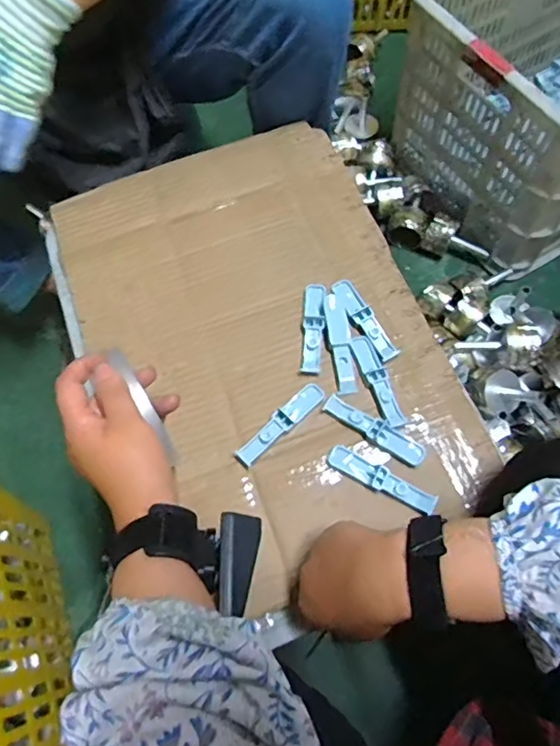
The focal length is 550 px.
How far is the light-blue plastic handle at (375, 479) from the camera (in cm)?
48.9
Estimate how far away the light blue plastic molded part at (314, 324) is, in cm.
54.8
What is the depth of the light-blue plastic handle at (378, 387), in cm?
53.0
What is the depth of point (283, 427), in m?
0.504
